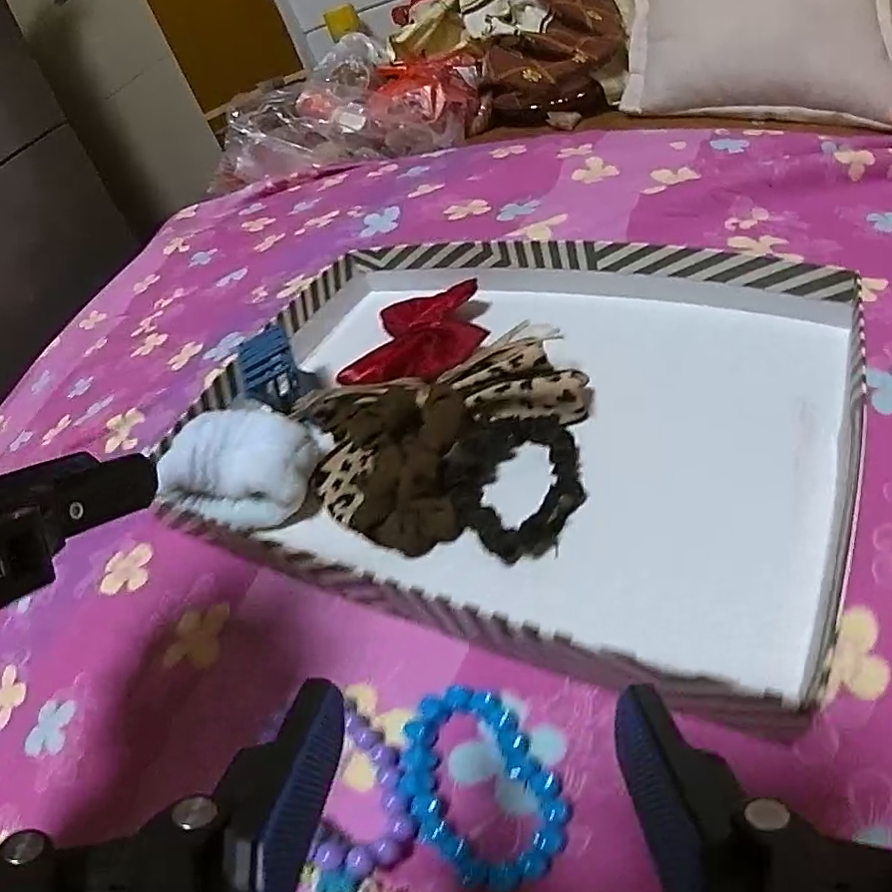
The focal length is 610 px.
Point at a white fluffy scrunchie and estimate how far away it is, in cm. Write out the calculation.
Position in the image: (241, 463)
Edge pixels: (212, 521), (265, 405)
Apparent size = √((265 - 212)² + (521 - 405)²) = 128 px
Real size ≈ 6.3 cm
Distance = focal length × real size / apparent size = 610 × 6.3 / 128 = 30.0 cm
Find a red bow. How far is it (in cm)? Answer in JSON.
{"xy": [426, 337], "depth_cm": 31.9}
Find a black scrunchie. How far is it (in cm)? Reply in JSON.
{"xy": [530, 493], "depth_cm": 25.7}
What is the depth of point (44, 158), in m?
0.93
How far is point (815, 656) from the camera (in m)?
0.17
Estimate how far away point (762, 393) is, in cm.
25.4
